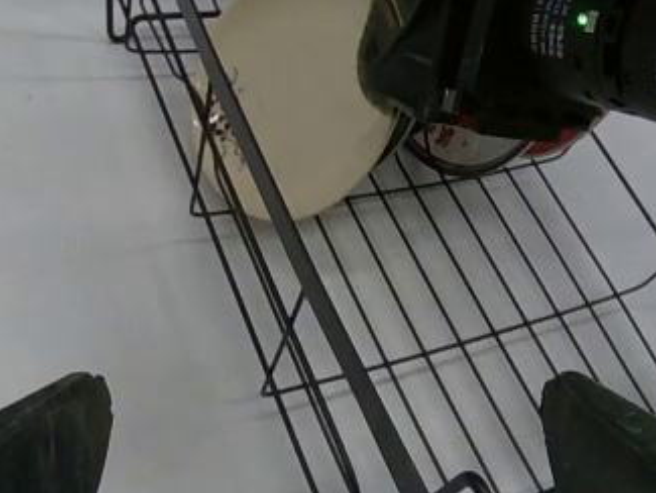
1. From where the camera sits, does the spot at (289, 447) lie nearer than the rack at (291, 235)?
no
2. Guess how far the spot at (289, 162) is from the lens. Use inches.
about 18.3 inches
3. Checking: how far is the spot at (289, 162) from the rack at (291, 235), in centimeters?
about 15.5 centimeters
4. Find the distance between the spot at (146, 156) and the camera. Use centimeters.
about 49.9 centimeters
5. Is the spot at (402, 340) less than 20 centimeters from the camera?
no
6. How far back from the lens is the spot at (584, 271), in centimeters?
about 55.5 centimeters
